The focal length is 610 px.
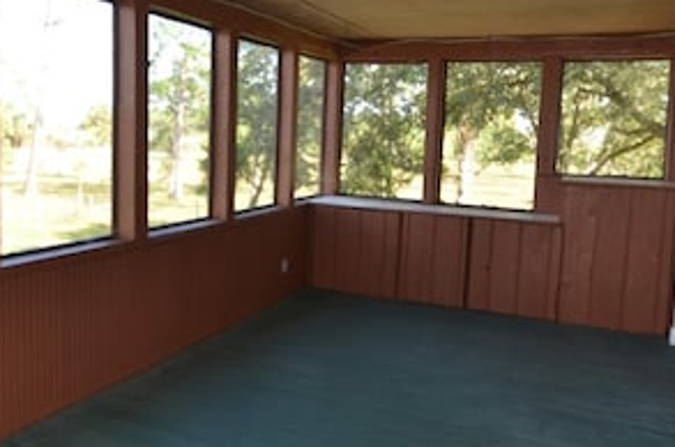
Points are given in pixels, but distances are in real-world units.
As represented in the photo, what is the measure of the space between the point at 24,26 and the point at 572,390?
3.74 meters

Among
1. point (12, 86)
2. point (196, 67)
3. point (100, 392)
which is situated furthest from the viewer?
point (196, 67)

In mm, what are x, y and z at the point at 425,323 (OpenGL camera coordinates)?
(699, -798, -5142)

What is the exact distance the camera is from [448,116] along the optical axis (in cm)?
587

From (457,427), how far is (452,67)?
3.57 meters

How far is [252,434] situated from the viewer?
315cm

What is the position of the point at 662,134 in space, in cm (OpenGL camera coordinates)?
(275, 78, -534)

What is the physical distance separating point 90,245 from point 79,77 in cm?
95

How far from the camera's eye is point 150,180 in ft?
12.5

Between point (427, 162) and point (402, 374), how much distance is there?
2.50 meters

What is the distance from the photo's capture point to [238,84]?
455cm

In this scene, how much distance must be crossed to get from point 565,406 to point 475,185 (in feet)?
8.39

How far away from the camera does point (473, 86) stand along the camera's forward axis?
5.74 m

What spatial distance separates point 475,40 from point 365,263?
2330 millimetres

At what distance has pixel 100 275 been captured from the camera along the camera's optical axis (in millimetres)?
3433

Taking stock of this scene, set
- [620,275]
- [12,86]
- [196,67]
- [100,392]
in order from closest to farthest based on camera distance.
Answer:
[12,86] → [100,392] → [196,67] → [620,275]

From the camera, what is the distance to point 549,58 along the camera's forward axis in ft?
17.7

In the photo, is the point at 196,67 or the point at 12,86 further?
the point at 196,67

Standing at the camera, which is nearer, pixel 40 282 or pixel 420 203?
pixel 40 282

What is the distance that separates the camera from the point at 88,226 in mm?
3451

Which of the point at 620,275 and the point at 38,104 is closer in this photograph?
the point at 38,104

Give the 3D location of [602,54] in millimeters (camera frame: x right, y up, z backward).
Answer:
(2269, 1481, -5303)

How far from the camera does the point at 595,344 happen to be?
4829 mm
